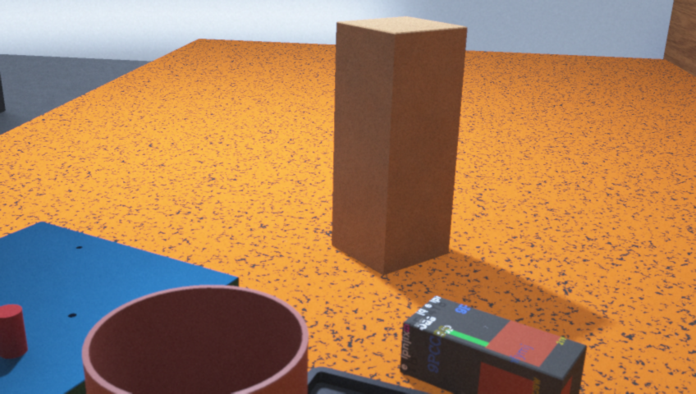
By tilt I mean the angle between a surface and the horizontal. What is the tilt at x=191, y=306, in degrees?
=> approximately 90°
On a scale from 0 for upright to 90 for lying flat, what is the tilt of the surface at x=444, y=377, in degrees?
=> approximately 0°
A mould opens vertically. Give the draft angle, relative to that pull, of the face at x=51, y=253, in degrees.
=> approximately 90°
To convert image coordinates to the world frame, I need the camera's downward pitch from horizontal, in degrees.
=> approximately 21°
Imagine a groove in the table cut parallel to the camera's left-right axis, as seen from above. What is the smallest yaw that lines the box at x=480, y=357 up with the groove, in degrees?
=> approximately 34°
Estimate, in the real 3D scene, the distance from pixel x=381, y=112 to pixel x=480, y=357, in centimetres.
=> approximately 20.9 centimetres
